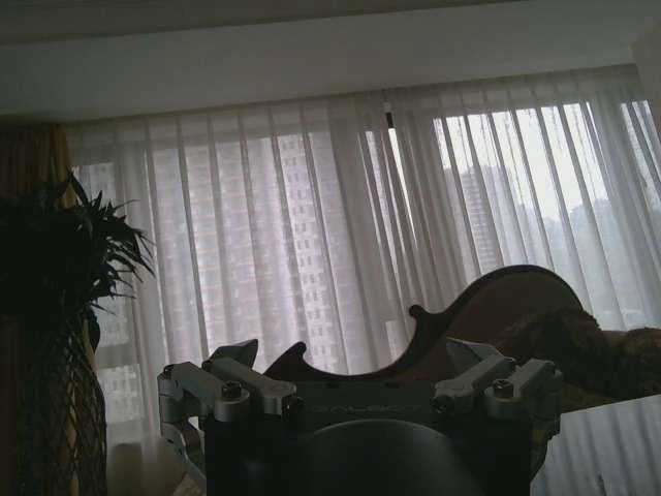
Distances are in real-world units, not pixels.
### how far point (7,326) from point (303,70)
My estimate is 1.98 m.

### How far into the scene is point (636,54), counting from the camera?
It's about 2.26 m away.

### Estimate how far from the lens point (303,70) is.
I'd say 2.09 m.

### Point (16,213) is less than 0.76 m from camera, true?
no

